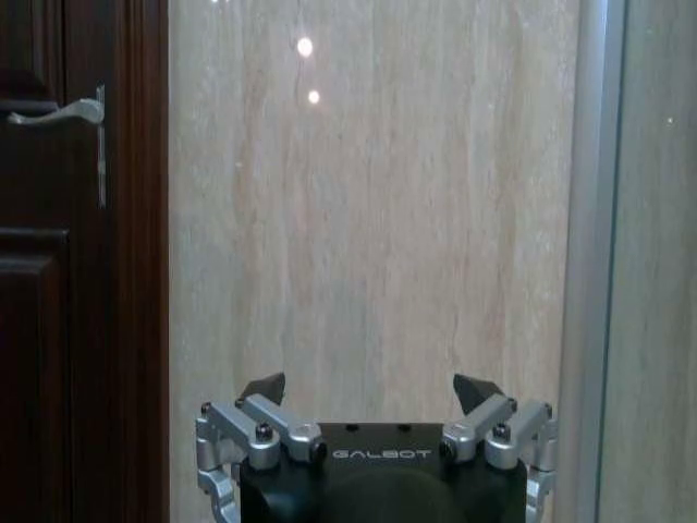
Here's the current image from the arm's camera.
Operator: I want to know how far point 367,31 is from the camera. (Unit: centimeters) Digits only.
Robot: 43.0
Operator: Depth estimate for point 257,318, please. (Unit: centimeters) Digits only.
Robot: 43.7
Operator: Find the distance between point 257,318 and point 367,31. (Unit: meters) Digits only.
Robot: 0.299
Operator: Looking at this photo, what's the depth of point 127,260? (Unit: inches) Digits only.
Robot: 15.9
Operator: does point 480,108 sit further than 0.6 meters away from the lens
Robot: No.
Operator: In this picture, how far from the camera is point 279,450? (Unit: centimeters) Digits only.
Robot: 12.6
